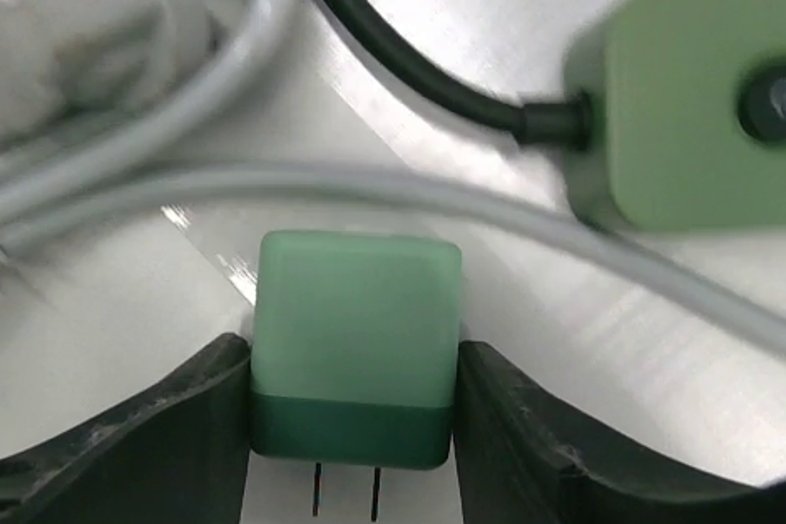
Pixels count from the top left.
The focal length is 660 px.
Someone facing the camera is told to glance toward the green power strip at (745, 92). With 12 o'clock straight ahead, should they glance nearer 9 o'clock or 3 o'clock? 9 o'clock
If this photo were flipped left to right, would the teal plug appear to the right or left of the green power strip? Right
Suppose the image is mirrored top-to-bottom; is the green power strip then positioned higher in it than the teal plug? No
